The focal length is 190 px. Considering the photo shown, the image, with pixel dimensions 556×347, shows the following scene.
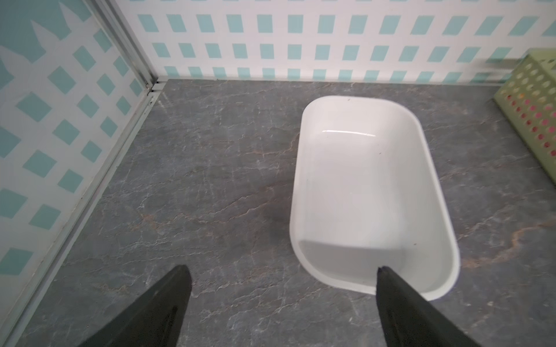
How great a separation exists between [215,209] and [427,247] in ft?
0.889

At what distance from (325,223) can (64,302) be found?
0.329 m

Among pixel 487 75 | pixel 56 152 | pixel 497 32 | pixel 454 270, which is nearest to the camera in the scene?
pixel 454 270

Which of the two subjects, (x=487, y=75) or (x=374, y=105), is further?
(x=487, y=75)

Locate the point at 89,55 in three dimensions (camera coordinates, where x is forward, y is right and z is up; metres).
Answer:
(0.357, -0.356, 0.193)

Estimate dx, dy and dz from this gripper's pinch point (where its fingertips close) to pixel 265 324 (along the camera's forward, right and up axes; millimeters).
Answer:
(120, -17, -111)

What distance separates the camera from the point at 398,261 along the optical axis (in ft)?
0.789

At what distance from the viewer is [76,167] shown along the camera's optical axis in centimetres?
34.2

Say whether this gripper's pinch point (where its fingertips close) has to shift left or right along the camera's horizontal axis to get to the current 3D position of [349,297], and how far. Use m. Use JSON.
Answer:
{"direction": "right", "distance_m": 0.080}

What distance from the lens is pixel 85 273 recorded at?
245mm

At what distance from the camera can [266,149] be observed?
0.337m

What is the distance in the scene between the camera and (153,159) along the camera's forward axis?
0.332 metres

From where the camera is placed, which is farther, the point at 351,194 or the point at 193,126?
the point at 193,126

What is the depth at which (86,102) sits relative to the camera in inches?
14.02

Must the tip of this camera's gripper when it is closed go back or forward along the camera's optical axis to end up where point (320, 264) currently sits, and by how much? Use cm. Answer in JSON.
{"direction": "forward", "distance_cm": 14.7}

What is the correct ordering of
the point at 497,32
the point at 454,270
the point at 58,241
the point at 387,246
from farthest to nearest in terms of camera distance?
the point at 497,32
the point at 58,241
the point at 387,246
the point at 454,270

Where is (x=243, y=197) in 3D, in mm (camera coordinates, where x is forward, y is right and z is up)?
(291, -56, -42)

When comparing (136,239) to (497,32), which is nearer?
(136,239)

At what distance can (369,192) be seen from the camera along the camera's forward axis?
28.8 cm

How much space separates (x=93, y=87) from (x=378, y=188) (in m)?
0.535

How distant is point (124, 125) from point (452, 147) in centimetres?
65.5

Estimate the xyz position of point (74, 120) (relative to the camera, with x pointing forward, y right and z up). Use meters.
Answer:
(0.337, -0.362, 0.076)

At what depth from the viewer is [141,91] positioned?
474mm

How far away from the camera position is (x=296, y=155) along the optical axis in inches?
12.90

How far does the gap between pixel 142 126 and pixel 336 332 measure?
0.438 meters

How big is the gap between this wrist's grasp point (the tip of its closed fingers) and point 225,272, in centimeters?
17.8

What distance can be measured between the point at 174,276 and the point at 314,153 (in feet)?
0.876
